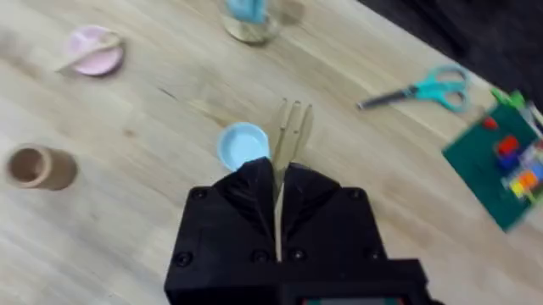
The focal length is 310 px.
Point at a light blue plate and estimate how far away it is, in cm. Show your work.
Position in the image: (242, 147)
Opposite edges: (218, 153), (265, 134)
Apparent span = sqrt((265 - 218)^2 + (153 - 134)^2) = 51 px
Real span: about 7.7 cm
Depth = focal length * real span / apparent span = 310 * 7.7 / 51 = 46.8 cm
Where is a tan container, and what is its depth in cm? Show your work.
Position in the image: (40, 168)
Opposite edges: (40, 188), (42, 146)
Apparent span = sqrt((42 - 40)^2 + (188 - 146)^2) = 42 px
Real span: about 5.5 cm
Depth = focal length * real span / apparent span = 310 * 5.5 / 42 = 40.6 cm
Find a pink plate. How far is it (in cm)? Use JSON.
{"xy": [103, 62], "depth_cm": 47.4}
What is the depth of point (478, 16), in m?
1.455
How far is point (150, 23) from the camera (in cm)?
49.7
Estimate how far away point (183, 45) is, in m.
0.498
